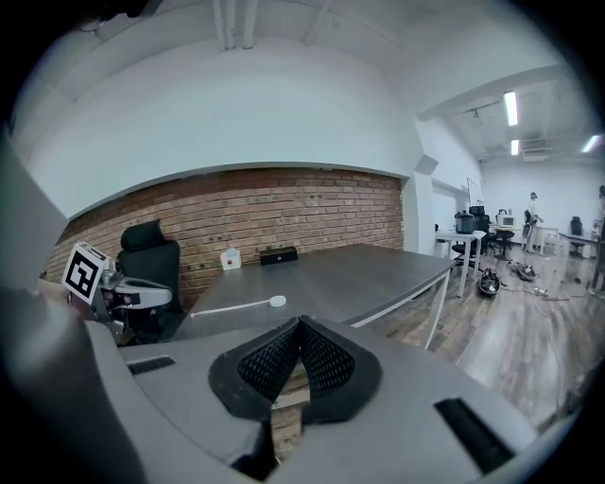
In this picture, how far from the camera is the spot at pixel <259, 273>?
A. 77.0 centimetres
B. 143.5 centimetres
A
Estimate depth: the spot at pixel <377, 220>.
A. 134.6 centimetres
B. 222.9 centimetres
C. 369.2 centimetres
A
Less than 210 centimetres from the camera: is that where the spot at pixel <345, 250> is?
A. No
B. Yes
B
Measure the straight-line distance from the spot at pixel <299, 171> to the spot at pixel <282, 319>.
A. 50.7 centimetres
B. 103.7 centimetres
B
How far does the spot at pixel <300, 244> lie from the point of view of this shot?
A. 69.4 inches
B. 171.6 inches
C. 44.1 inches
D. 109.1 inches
C
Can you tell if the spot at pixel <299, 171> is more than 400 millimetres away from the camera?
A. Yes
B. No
A
